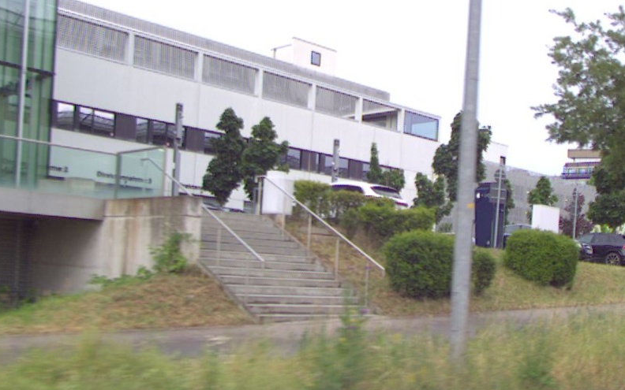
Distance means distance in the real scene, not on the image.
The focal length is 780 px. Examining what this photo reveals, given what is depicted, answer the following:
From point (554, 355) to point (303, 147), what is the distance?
49.2m

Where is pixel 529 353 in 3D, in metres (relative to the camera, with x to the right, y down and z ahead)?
(2.27, 1.60, 8.00)

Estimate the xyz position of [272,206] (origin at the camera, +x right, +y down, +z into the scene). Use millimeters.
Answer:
(-953, 292, 18962)

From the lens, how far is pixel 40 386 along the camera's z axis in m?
6.44

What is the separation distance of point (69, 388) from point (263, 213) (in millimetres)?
12588

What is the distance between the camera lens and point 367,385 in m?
6.91

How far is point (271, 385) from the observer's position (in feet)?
21.7

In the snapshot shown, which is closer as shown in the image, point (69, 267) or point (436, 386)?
point (436, 386)

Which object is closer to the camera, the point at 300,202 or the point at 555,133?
the point at 555,133

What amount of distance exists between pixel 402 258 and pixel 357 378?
10198 mm

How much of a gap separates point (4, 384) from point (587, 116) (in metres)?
9.45

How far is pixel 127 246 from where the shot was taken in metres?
16.3

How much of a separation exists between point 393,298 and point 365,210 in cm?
326

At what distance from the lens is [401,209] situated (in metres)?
19.6

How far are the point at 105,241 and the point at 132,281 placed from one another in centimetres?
346

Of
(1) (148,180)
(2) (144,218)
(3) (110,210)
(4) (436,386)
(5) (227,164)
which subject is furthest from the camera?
(1) (148,180)

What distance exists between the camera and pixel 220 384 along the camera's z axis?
620cm

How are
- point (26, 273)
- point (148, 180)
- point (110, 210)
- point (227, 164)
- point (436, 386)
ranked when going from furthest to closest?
point (148, 180) > point (227, 164) > point (26, 273) > point (110, 210) > point (436, 386)

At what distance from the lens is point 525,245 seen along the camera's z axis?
71.8 feet

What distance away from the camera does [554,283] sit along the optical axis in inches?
853

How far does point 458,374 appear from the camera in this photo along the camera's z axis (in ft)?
24.5

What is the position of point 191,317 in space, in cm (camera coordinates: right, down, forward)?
(-198, 195, 1283)

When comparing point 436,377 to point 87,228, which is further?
point 87,228
